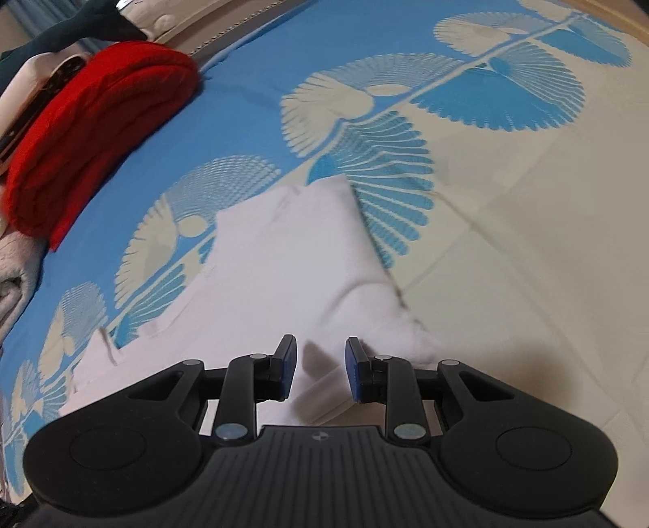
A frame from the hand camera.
**How do pixel column 329, row 150 and pixel column 477, row 503 compare, which is closer to the camera?**
Pixel column 477, row 503.

**How do pixel column 110, row 351 and pixel column 511, row 109 compare, which is closer to the camera?**
Pixel column 511, row 109.

**How do pixel column 350, row 458 and pixel column 346, row 301 compare, which is closer to the camera?**
Pixel column 350, row 458.

**Could you estimate how far pixel column 480, row 323 is from the camera? A rough figure will do. Write numbers in words.**
Eighteen centimetres.

**What's the spatial distance between pixel column 110, row 351 and pixel column 350, row 458? A rough figure will do. Write numbers in words.**
Thirty-seven centimetres.

